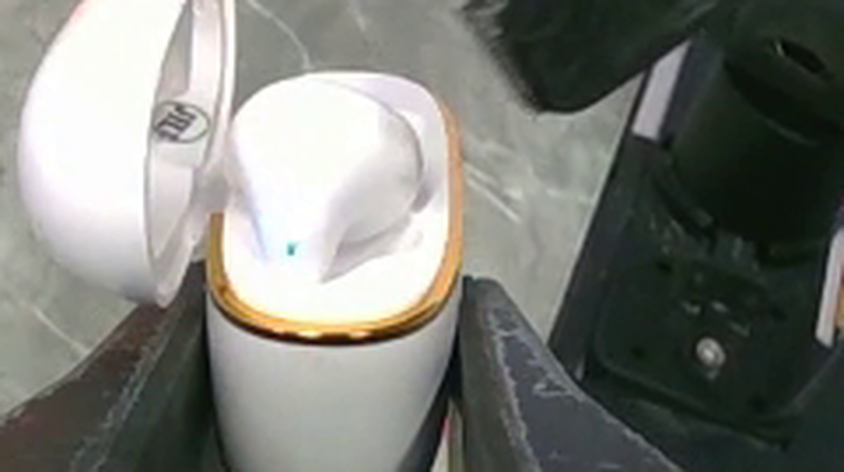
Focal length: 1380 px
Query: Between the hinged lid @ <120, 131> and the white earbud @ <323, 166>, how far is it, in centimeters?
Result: around 1.7 centimeters
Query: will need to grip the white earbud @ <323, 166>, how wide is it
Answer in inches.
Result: around 0.6 inches
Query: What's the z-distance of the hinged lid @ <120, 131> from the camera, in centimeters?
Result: around 11.6 centimeters
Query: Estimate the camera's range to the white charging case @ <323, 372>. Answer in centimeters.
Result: around 11.3 centimeters
